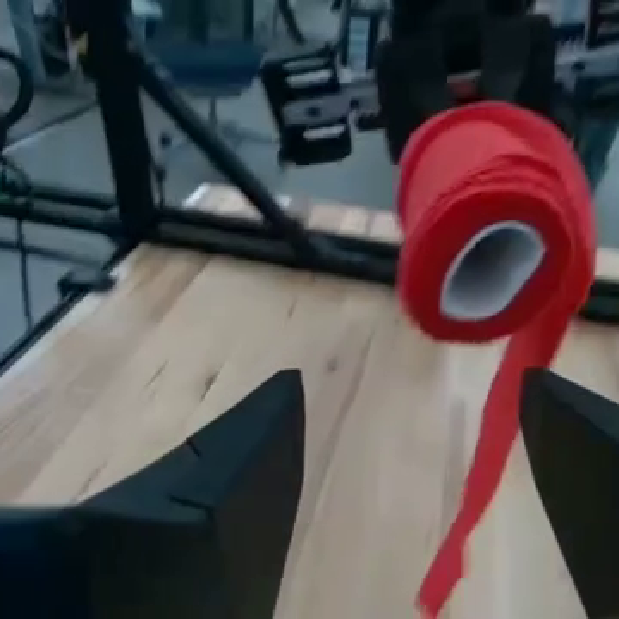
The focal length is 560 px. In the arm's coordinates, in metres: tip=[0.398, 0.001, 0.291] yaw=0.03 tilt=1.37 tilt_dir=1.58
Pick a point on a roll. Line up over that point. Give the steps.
Roll: pixel (496, 203)
Spot straight below the gripper: below the picture
Error right in the picture ≈ 0.018 m
Error up in the picture ≈ 0.038 m
Picture right, in the arm's axes = (cos(yaw), sin(yaw)) = (cos(0.03), sin(0.03)) = (1.000, 0.030)
Picture up, in the arm's axes = (-sin(yaw), cos(yaw)) = (-0.030, 1.000)
Move = error right · picture right + error up · picture up = 0.018 · (1.000, 0.030) + 0.038 · (-0.030, 1.000) = (0.017, 0.039) m
New position = tip + move = (0.398, 0.001) + (0.017, 0.039) = (0.415, 0.040) m
Length of the move = √(0.017² + 0.039²) = 0.043 m
Lined up before the move (within 0.02 m)? 0.043 ≥ 0.02, so no
